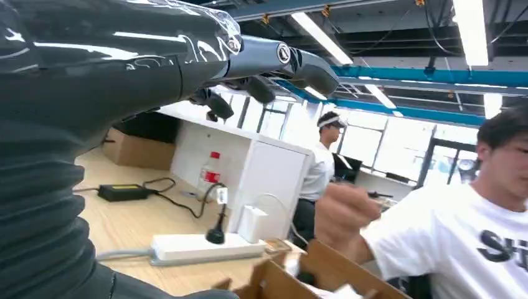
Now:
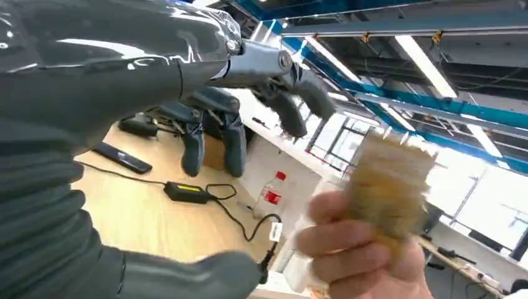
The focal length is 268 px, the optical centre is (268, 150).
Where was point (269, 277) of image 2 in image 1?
[226, 238]
